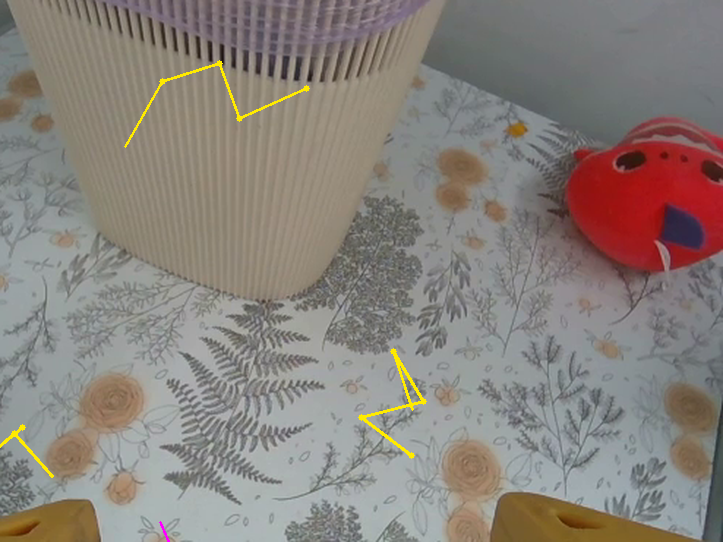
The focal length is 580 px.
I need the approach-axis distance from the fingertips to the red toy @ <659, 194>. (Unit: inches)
13.5 inches.

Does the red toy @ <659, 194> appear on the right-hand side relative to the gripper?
Yes.

